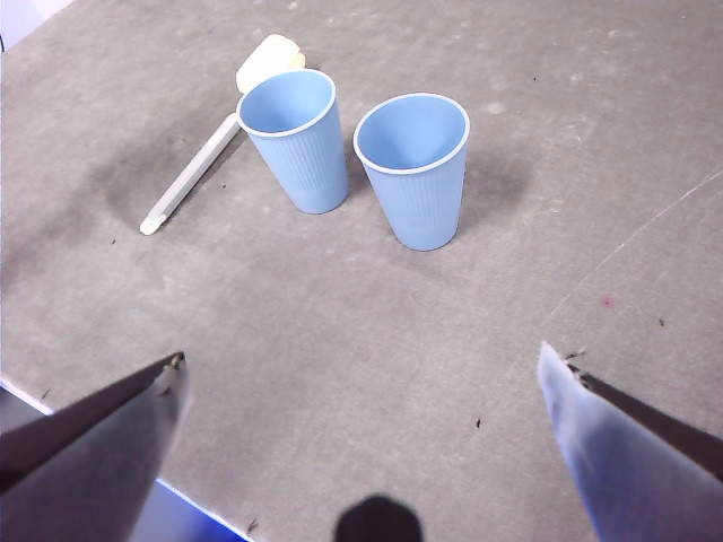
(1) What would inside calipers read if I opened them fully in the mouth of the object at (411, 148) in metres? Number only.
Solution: 0.075
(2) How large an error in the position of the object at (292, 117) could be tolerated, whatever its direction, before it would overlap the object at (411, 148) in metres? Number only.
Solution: 0.030
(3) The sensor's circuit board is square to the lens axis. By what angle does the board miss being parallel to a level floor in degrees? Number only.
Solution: 36
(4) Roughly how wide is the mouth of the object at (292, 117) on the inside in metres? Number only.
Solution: 0.071
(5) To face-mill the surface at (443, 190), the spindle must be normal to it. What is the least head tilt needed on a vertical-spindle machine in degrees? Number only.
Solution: 83
